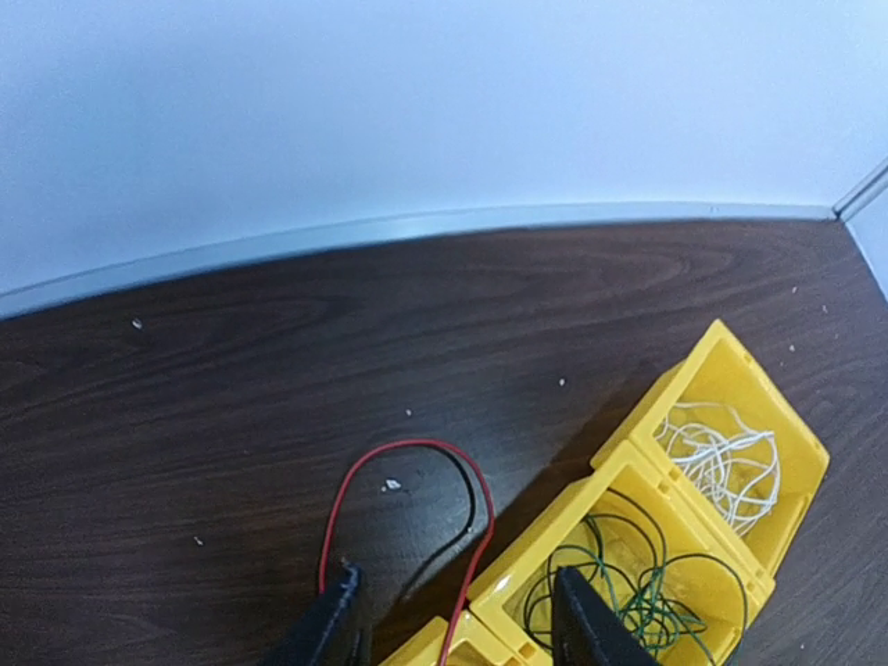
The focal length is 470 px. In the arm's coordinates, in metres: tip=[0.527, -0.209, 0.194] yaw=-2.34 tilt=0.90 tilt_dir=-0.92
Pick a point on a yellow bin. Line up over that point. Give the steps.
Yellow bin: at (719, 373)
Where the gripper would land: (401, 570)
Gap right in the picture ≈ 0.208 m
Gap up in the picture ≈ 0.120 m
Picture right, in the arm's axes = (cos(yaw), sin(yaw)) = (cos(-2.34), sin(-2.34)) = (-0.696, -0.718)
Picture up, in the arm's axes = (-sin(yaw), cos(yaw)) = (0.718, -0.696)
Move = gap right × picture right + gap up × picture up = 0.208 × (-0.696, -0.718) + 0.120 × (0.718, -0.696) = (-0.059, -0.233) m
Goal = tip + move = (0.527, -0.209) + (-0.059, -0.233) = (0.468, -0.442) m
Length of the move = √((-0.059)² + (-0.233)²) = 0.240 m
Lined up before the move (within 0.02 m)? 0.240 ≥ 0.02, so no
